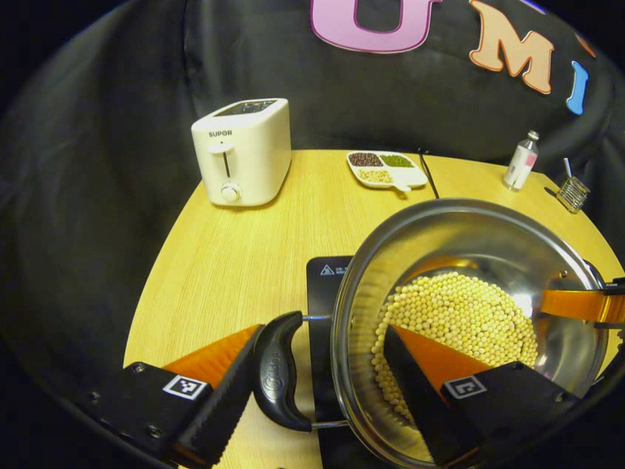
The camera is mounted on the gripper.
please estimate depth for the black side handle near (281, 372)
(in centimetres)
10.3 centimetres.
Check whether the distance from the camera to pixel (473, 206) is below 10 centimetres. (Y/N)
N.
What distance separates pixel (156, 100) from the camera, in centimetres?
33.4 centimetres.
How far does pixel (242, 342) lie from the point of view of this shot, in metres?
0.121 metres.
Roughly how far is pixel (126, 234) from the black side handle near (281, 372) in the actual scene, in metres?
0.429 metres.
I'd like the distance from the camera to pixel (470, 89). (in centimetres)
38.6 centimetres.
